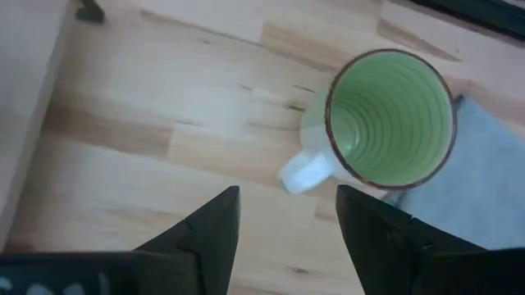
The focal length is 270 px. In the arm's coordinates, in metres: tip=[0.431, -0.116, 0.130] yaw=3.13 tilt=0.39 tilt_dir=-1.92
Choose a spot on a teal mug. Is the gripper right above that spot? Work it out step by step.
Teal mug: at (378, 126)
Spot straight below the gripper: (253, 170)
Offset right in the picture ≈ 0.101 m
Offset up in the picture ≈ 0.039 m
Picture right, in the arm's axes = (cos(yaw), sin(yaw)) = (cos(3.13), sin(3.13)) = (-1.000, 0.012)
Picture up, in the arm's axes = (-sin(yaw), cos(yaw)) = (-0.012, -1.000)
Move = offset right * picture right + offset up * picture up = 0.101 * (-1.000, 0.012) + 0.039 * (-0.012, -1.000) = (-0.101, -0.038) m
New position = tip + move = (0.431, -0.116) + (-0.101, -0.038) = (0.330, -0.154) m
Distance to move = sqrt((-0.101)^2 + (-0.038)^2) = 0.108 m
Lined up (within 0.02 m)? 0.108 >= 0.02, so no
